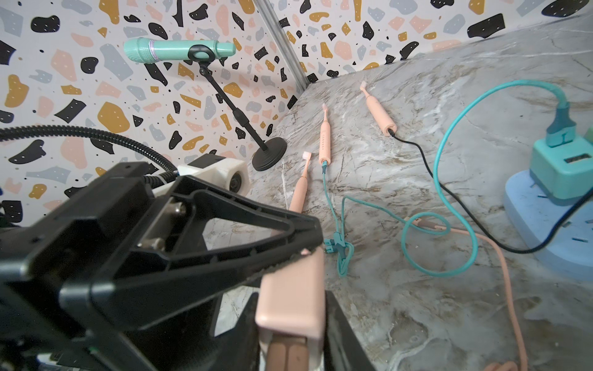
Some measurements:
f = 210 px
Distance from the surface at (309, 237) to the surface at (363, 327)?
about 20.4 centimetres
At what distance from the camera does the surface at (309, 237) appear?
about 9.1 centimetres
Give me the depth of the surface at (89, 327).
about 6.6 centimetres
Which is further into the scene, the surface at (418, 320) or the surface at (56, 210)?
the surface at (418, 320)
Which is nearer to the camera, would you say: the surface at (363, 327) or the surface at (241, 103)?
the surface at (363, 327)
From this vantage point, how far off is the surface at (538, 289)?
about 18.1 centimetres
